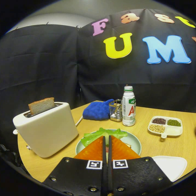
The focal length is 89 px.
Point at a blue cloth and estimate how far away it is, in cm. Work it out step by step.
Location: (97, 110)
Edges: (82, 113), (109, 109)
Size in pixels = √((109 − 82)² + (113 − 109)²) = 27 px
True size ≈ 16.0 cm
Distance from the camera = focal length × true size ÷ size in pixels = 89 × 16.0 ÷ 27 = 52.7 cm
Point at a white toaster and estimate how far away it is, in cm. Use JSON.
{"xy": [46, 130], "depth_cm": 20.8}
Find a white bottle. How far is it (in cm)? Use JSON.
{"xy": [129, 106], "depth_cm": 37.4}
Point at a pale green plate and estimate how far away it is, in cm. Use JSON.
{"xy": [135, 144], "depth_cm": 24.9}
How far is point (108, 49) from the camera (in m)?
0.73
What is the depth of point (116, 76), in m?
0.77
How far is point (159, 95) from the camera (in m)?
0.59
